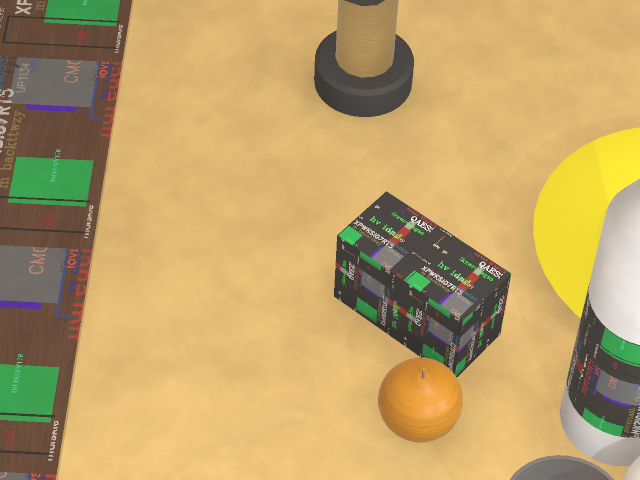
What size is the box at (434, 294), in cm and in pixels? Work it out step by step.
Physical span: about 15.2 cm
Endpoints: (340, 232), (497, 336)
Span in the image = sqrt((497 - 340)^2 + (336 - 232)^2) = 188 px
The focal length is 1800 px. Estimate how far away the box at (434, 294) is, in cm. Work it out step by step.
Distance = focal length * physical span / span in the image = 1800 * 15.2 / 188 = 145.5 cm
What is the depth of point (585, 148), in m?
1.550
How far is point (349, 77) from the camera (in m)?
1.567
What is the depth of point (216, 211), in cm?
151.3
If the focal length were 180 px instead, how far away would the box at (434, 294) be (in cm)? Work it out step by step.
Distance = focal length * physical span / span in the image = 180 * 15.2 / 188 = 14.6 cm
